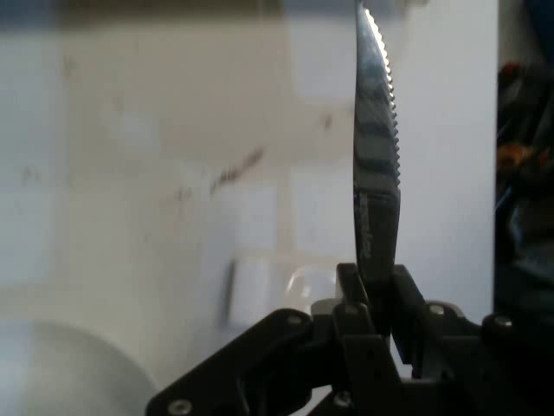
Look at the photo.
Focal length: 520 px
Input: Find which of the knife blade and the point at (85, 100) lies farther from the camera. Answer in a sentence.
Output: Comparing the knife blade with the point at (85, 100), the object at greater depth is the point at (85, 100).
